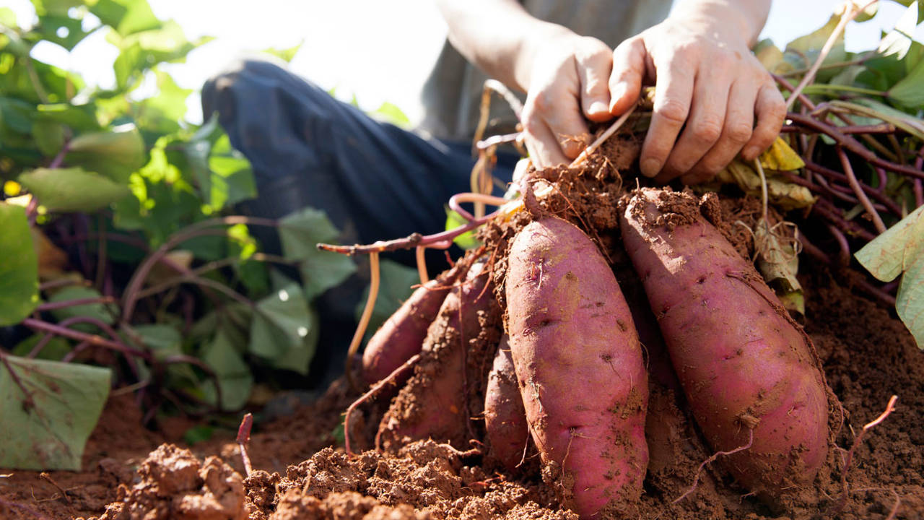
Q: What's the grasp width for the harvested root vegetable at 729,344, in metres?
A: 0.066 m.
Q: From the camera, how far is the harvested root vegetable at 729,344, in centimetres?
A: 38.0 cm.
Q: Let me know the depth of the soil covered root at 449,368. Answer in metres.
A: 0.450 m.
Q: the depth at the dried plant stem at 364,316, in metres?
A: 0.505 m.
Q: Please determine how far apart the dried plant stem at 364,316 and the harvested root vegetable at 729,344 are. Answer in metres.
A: 0.241 m.
